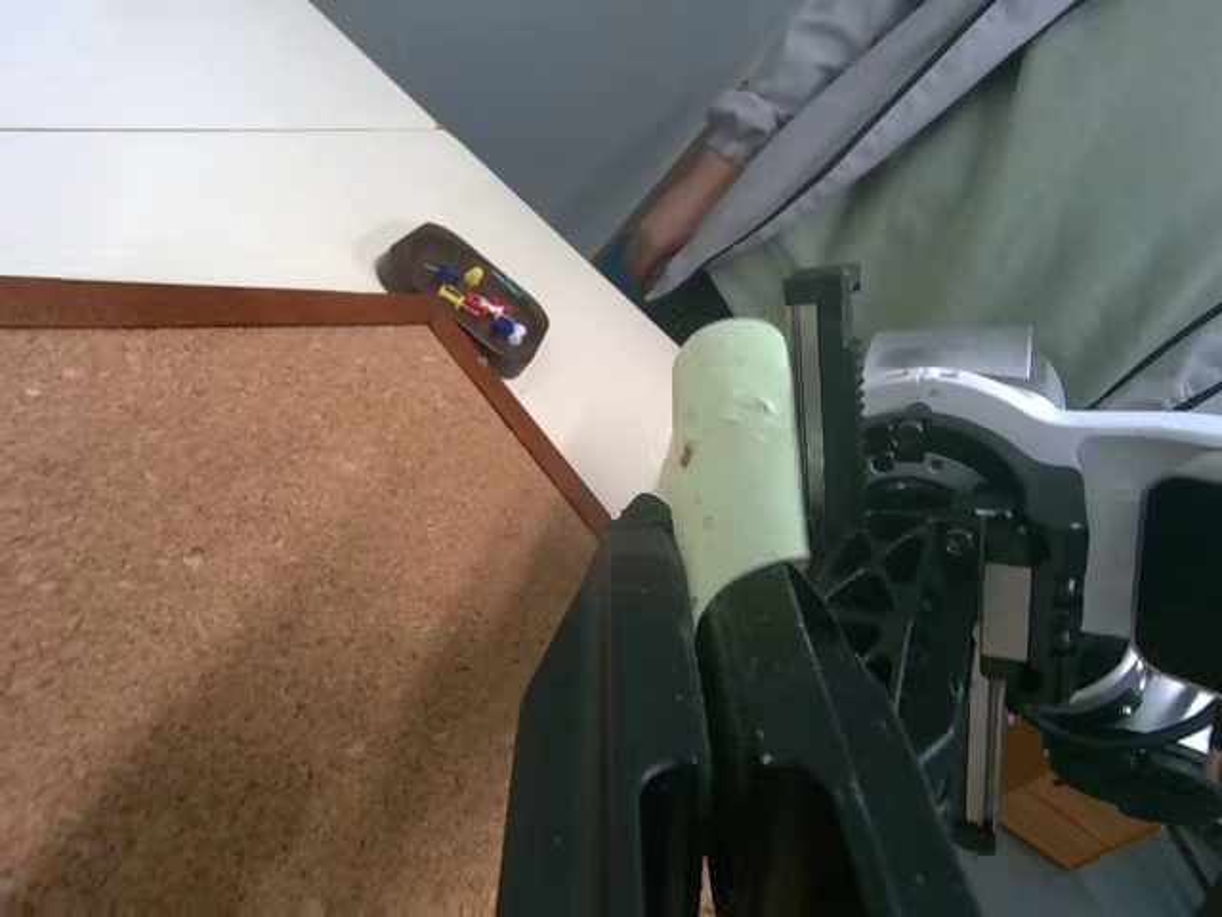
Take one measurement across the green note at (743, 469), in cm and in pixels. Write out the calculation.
Real size ~ 1.6 cm
Opposite edges: (662, 477), (801, 464)
Size in the image = sqrt((801 - 662)**2 + (477 - 464)**2) = 140 px
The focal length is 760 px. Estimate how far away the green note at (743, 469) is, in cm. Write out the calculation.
Depth = focal length * real size / size in the image = 760 * 1.6 / 140 = 8.7 cm
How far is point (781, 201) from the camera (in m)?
0.685
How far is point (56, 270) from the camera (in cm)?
22.4
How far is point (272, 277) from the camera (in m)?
0.298
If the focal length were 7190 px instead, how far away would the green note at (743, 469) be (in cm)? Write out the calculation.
Depth = focal length * real size / size in the image = 7190 * 1.6 / 140 = 82.2 cm
